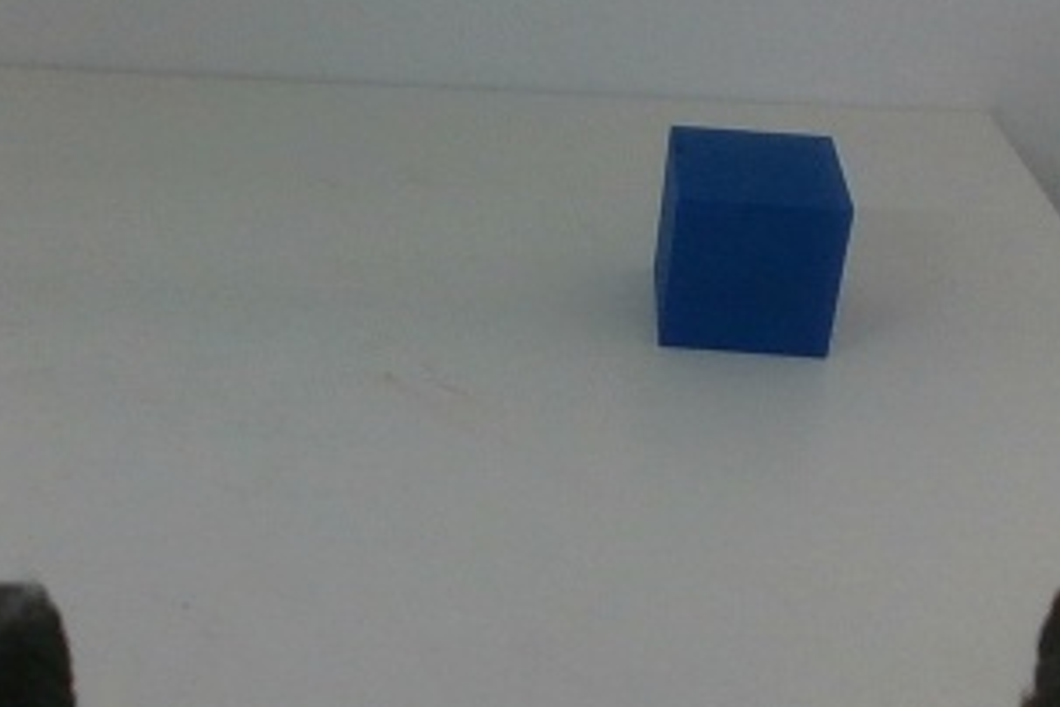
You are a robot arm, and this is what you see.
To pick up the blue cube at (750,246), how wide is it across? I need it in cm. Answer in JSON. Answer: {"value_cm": 5.2}
